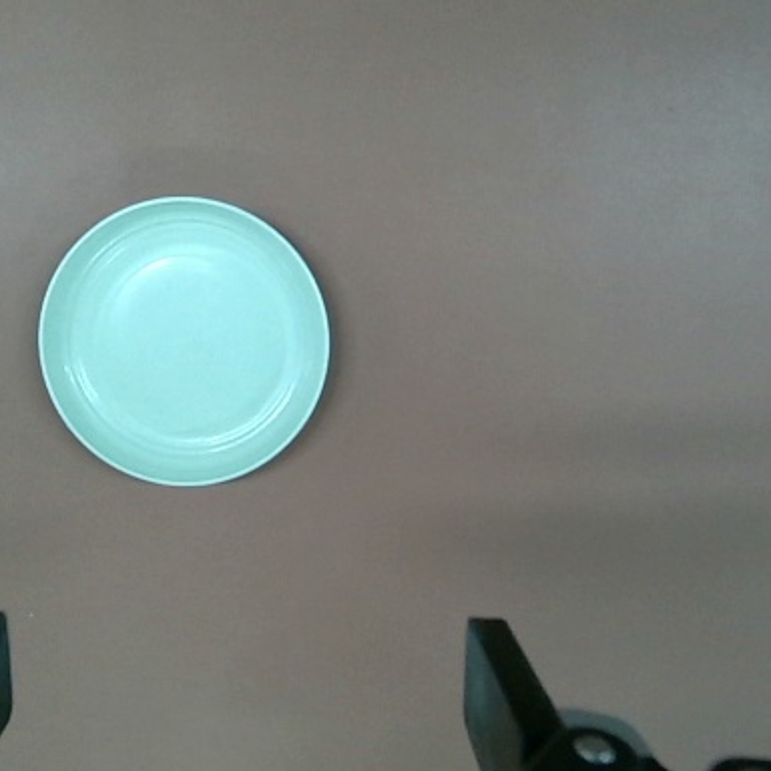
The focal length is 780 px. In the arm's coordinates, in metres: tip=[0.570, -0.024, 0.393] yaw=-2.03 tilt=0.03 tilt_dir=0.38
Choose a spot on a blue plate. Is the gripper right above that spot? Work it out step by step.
Blue plate: pixel (181, 338)
Spot straight below the gripper: (288, 385)
Gap right in the picture ≈ -0.075 m
Gap up in the picture ≈ 0.033 m
Picture right, in the arm's axes = (cos(yaw), sin(yaw)) = (cos(-2.03), sin(-2.03)) = (-0.443, -0.896)
Picture up, in the arm's axes = (-sin(yaw), cos(yaw)) = (0.896, -0.443)
Move = gap right × picture right + gap up × picture up = -0.075 × (-0.443, -0.896) + 0.033 × (0.896, -0.443) = (0.063, 0.053) m
New position = tip + move = (0.570, -0.024) + (0.063, 0.053) = (0.633, 0.029) m
Distance to move = √(0.063² + 0.053²) = 0.082 m
Lined up (within 0.02 m)? 0.082 ≥ 0.02, so no
